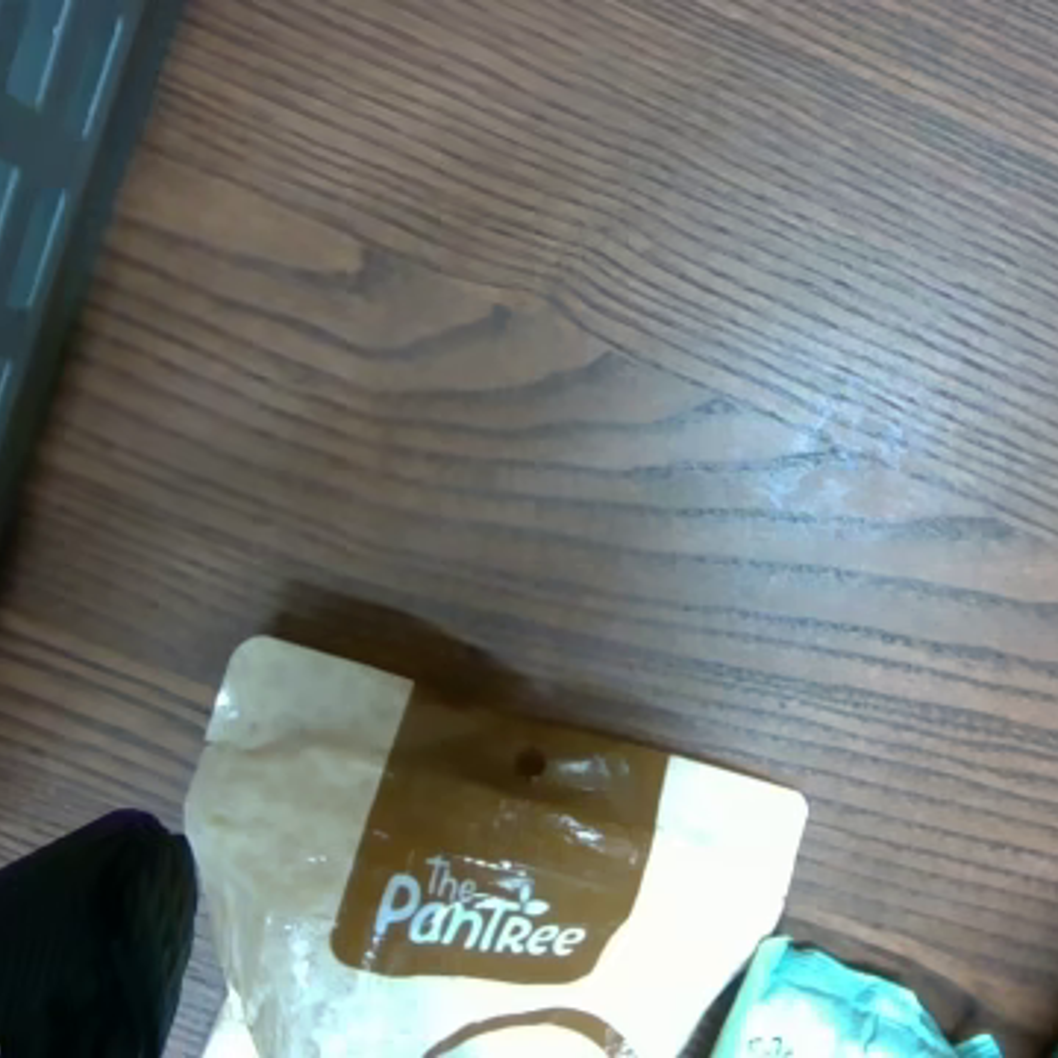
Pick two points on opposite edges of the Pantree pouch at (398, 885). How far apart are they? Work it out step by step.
Actual size ≈ 14.3 cm
Opposite edges: (186, 824), (728, 981)
Size in the image = √((728 - 186)² + (981 - 824)²) = 564 px
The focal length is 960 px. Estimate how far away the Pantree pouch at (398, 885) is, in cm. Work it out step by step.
Distance = focal length × actual size / size in the image = 960 × 14.3 / 564 = 24.3 cm
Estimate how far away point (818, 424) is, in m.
0.254
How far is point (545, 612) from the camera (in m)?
0.255
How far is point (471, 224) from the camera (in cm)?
24.4
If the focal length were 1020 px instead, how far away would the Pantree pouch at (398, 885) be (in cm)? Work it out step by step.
Distance = focal length × actual size / size in the image = 1020 × 14.3 / 564 = 25.9 cm
